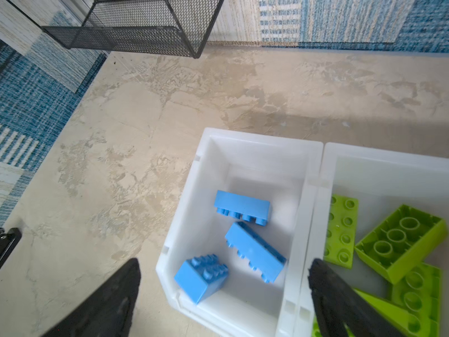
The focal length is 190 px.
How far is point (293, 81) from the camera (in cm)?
28.8
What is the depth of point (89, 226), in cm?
31.6
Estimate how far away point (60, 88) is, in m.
0.471
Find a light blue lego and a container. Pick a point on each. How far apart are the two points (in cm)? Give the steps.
Light blue lego: pixel (266, 260), depth ≈ 18.6 cm
Container: pixel (266, 167), depth ≈ 22.8 cm
Difference in the image plane ≈ 8.5 cm
Depth difference = 22.8 − 18.6 = 4.2 cm
Straight-line distance = √(difference in the image plane² + depth difference²) = √(8.5² + 4.2²) = 9.5 cm
